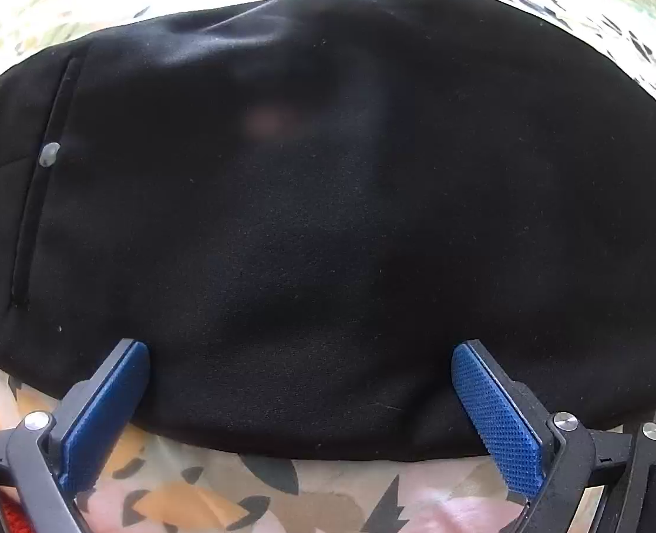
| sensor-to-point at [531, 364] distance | 10.8 centimeters |
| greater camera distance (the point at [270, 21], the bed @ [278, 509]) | the point at [270, 21] |
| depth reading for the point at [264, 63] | 13.5 centimeters |
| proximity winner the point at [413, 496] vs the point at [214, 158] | the point at [413, 496] |
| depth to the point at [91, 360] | 10.1 centimeters |
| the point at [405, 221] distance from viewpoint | 12.4 centimeters |
